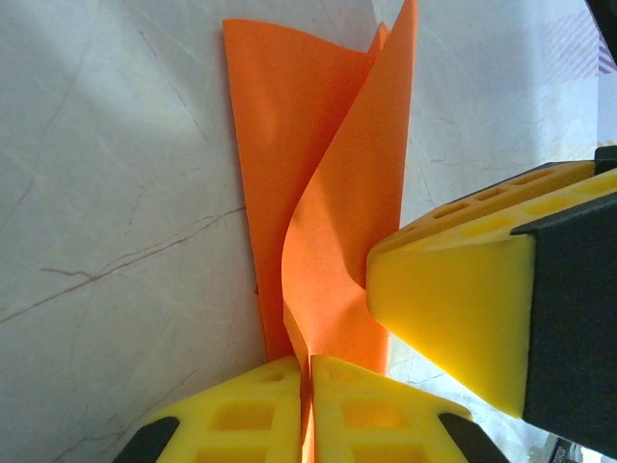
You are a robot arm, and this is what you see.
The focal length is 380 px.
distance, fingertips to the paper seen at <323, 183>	5 cm
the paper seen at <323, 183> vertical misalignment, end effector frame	4 cm up
